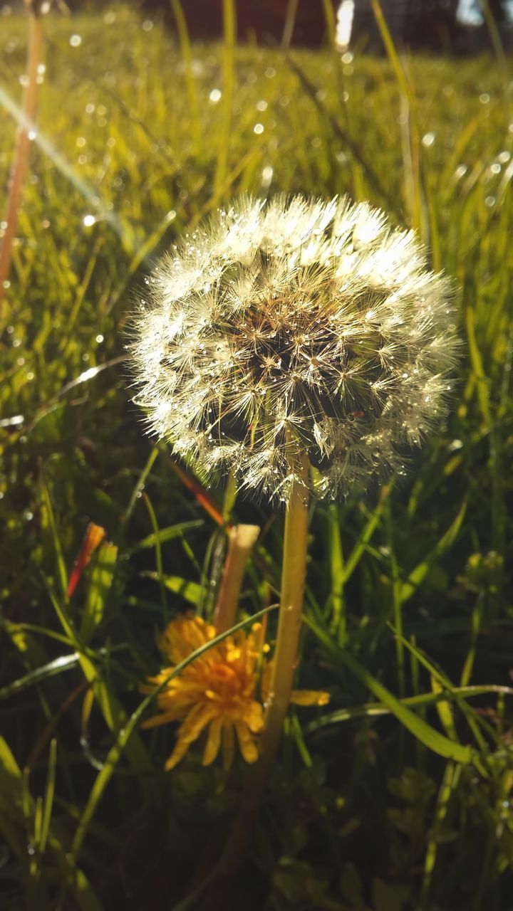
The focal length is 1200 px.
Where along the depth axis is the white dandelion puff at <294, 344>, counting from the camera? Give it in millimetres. about 175 millimetres
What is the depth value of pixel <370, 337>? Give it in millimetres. about 178 millimetres
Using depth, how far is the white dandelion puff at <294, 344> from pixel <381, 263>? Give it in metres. about 0.021 metres
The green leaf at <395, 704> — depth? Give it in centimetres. about 18.4 centimetres
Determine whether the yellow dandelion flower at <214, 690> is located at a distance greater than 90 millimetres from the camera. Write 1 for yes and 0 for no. 1
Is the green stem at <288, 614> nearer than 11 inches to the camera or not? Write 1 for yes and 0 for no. 1
